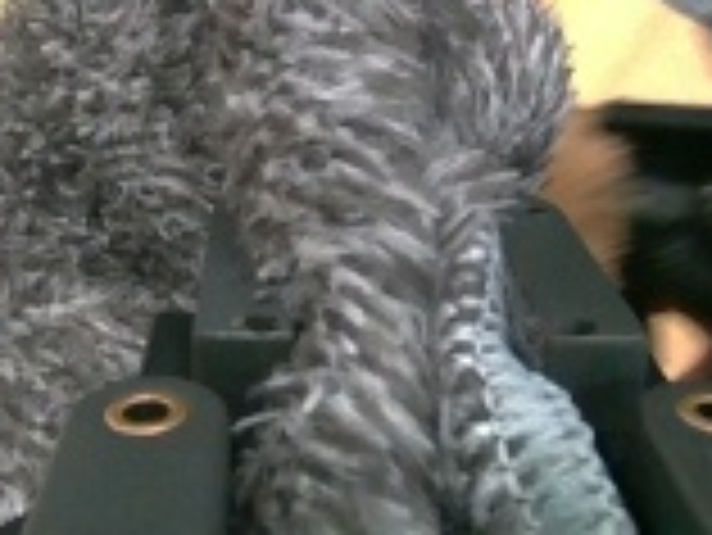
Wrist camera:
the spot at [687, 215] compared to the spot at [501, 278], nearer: The spot at [501, 278].
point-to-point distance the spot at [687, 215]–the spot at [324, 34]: 4.0 inches.
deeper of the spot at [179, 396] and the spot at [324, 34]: The spot at [324, 34].
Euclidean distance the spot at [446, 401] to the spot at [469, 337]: 0.3 inches.
